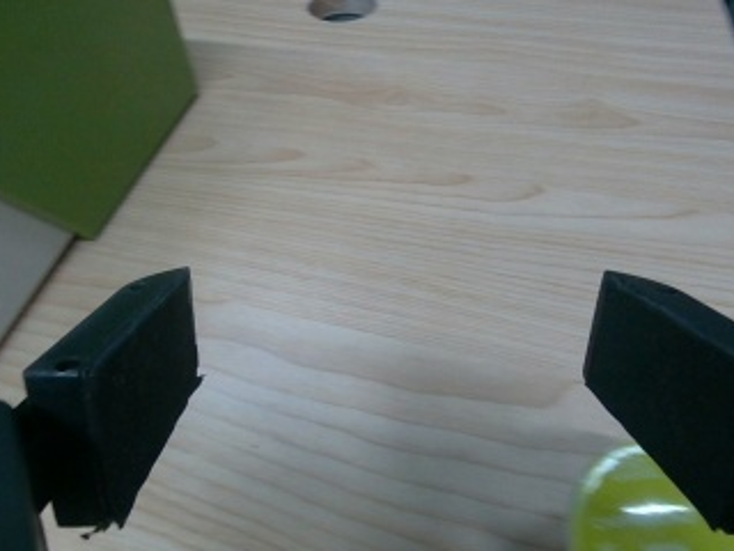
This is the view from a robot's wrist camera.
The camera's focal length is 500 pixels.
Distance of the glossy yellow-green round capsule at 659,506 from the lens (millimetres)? 142 millimetres
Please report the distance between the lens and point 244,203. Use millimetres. 233 millimetres
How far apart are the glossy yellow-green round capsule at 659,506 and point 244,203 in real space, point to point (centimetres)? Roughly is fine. 19 centimetres
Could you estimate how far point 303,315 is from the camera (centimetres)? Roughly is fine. 19 centimetres
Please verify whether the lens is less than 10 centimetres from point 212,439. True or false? False
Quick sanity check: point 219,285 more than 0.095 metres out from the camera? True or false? True
